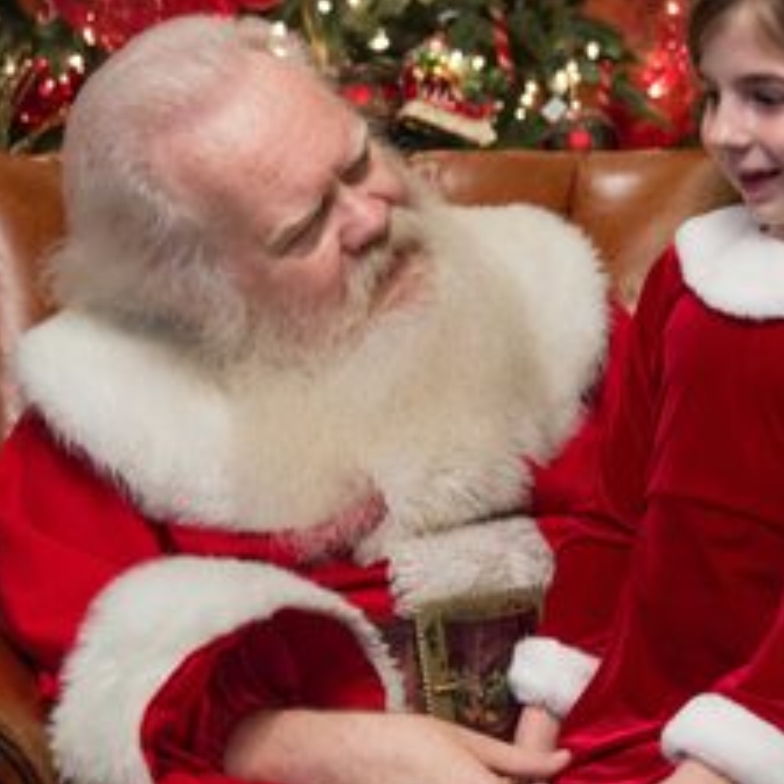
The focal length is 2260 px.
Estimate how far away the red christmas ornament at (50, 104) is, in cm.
337.5
